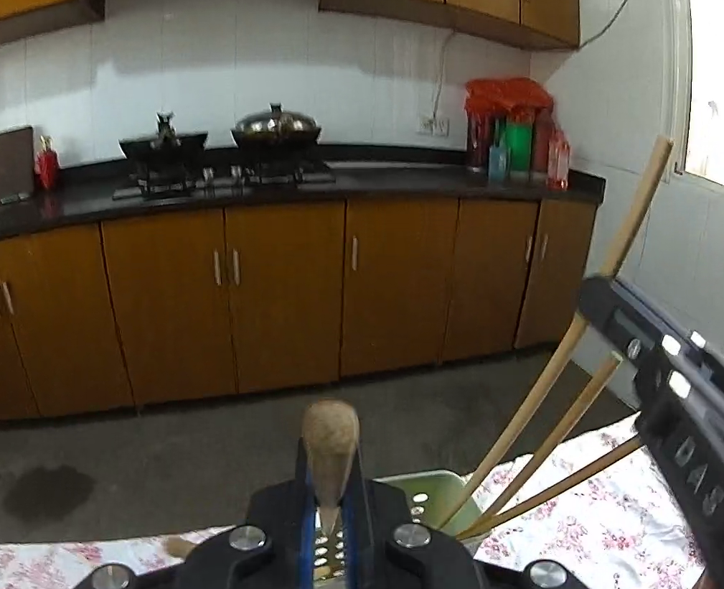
Input: Which is the more distant of point (531, 75) and point (338, 315)?
Output: Point (531, 75).
Input: Which is the more distant of point (651, 495) and point (686, 447)?
Output: Point (651, 495).
Input: Which is the more distant of point (565, 320) and point (211, 493)?
Output: Point (565, 320).
Input: What's the depth of point (669, 130) in this frame?
Output: 4.4 ft.
Input: Distance, point (686, 447) to point (651, 495)?
Output: 1.5 ft.
